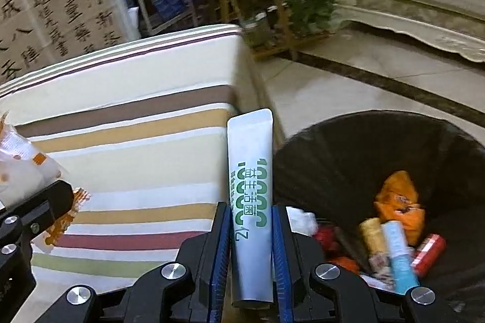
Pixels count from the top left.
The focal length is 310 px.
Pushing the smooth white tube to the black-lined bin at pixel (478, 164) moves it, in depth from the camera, farther
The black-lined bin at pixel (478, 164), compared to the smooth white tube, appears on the right side in the image.
